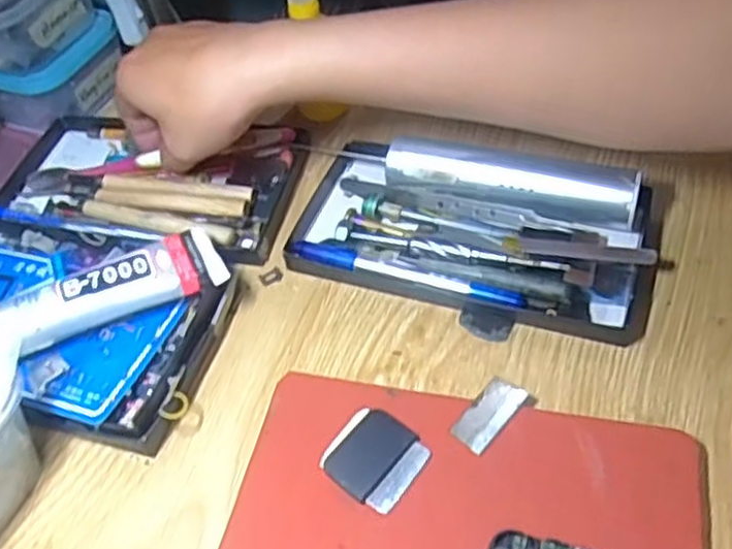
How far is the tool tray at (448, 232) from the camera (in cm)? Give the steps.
Opposite edges: (294, 227), (656, 280)
Real size ~ 21.1 cm
Size in pixels = sqrt((656 - 294)**2 + (280 - 227)**2) = 366 px
Focal length ~ 760 px
Distance = focal length * real size / size in pixels = 760 * 21.1 / 366 = 43.8 cm
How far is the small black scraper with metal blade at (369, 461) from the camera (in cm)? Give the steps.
Opposite edges: (339, 432), (411, 486)
Real size ~ 4.1 cm
Size in pixels = sqrt((411 - 339)**2 + (486 - 432)**2) = 90 px
Distance = focal length * real size / size in pixels = 760 * 4.1 / 90 = 34.6 cm
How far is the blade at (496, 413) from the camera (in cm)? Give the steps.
Opposite edges: (520, 387), (464, 445)
Real size ~ 3.8 cm
Size in pixels = sqrt((520 - 464)**2 + (445 - 387)**2) = 81 px
Distance = focal length * real size / size in pixels = 760 * 3.8 / 81 = 35.7 cm
